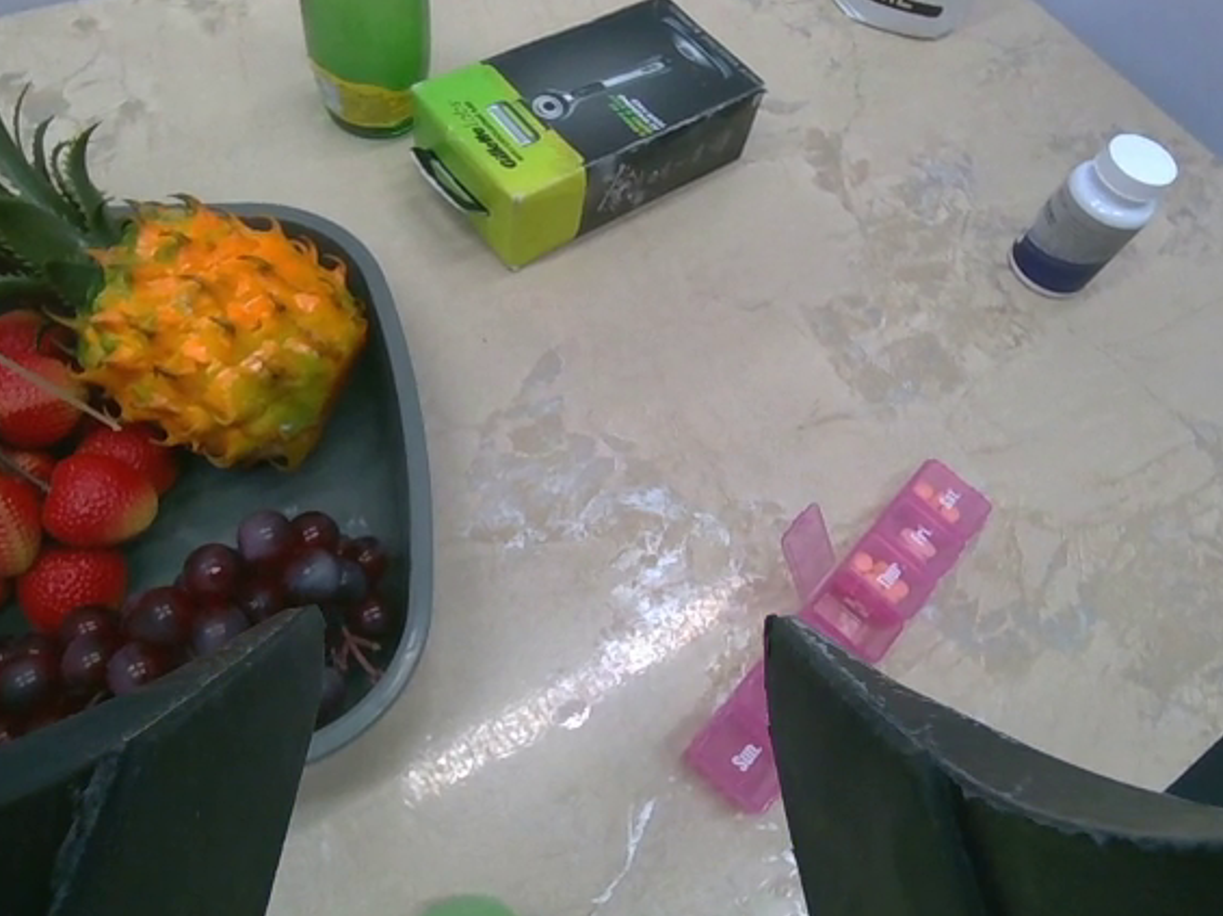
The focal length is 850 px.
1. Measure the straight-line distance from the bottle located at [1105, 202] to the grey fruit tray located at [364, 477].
42.3cm
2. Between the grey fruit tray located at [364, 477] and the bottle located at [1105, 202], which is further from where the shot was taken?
the bottle
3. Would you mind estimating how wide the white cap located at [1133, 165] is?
3.8cm
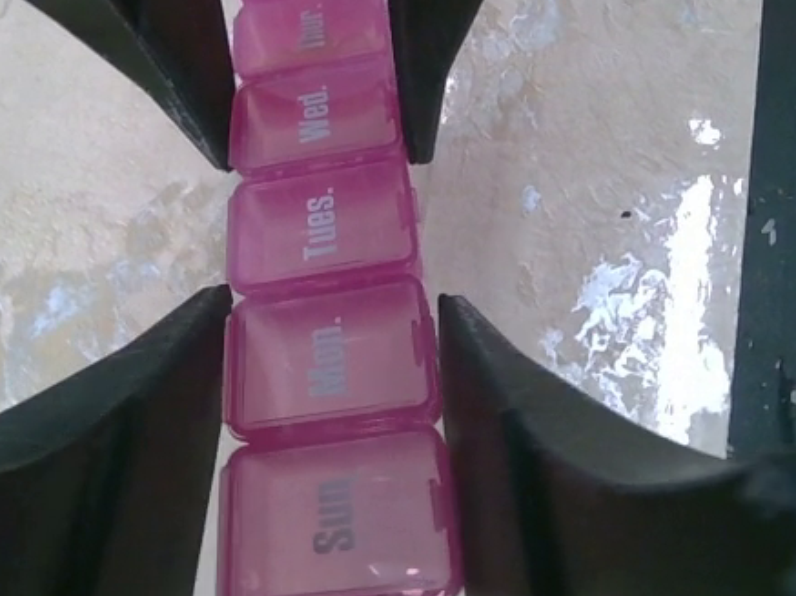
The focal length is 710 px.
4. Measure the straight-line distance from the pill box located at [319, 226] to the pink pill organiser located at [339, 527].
5.6cm
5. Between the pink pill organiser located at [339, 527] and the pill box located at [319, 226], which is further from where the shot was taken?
the pill box
